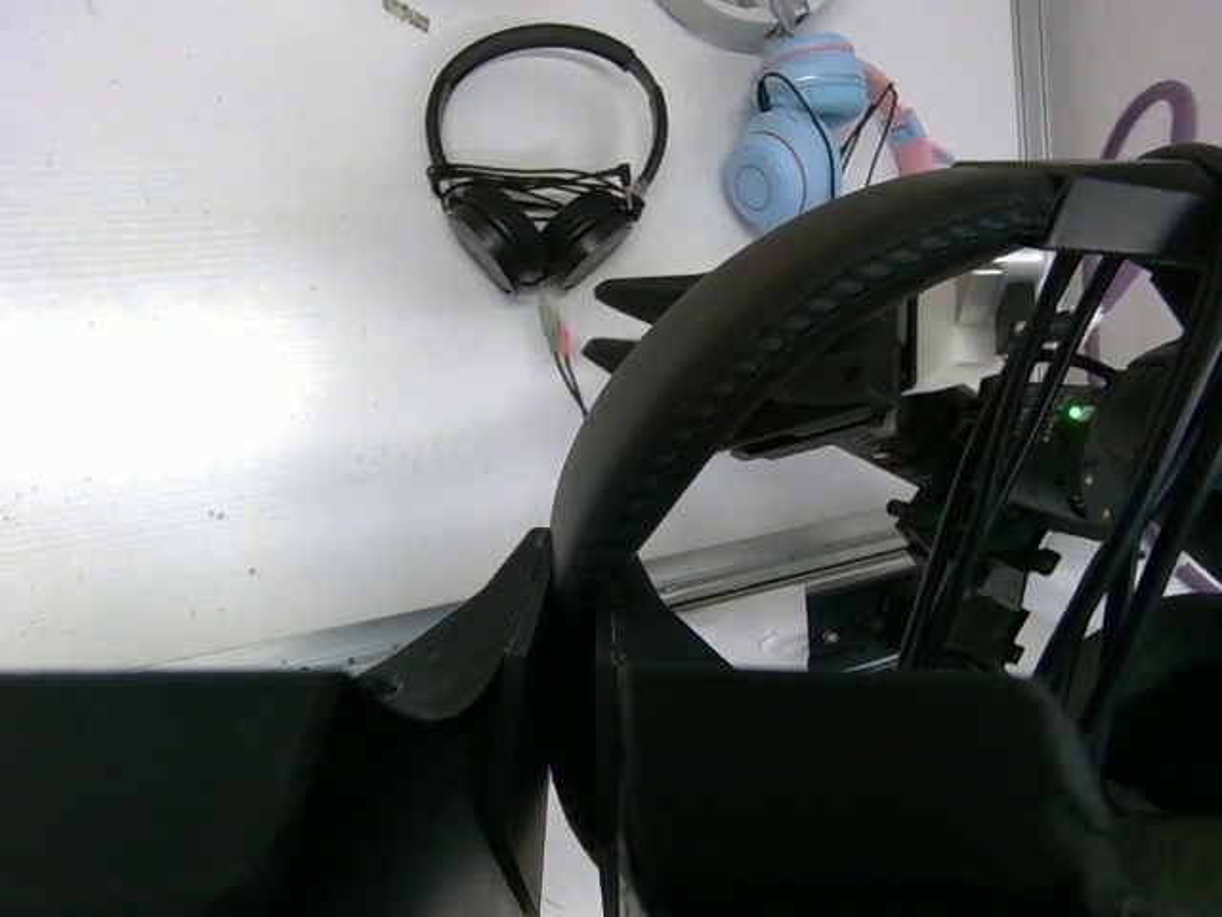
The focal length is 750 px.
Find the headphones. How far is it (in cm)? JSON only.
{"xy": [816, 86], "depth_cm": 51.3}
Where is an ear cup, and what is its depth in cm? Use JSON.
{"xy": [489, 224], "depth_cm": 43.8}
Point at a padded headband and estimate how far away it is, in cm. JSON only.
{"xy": [506, 42], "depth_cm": 48.1}
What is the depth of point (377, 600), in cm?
49.0
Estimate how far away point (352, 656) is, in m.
0.49
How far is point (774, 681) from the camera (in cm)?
3.4
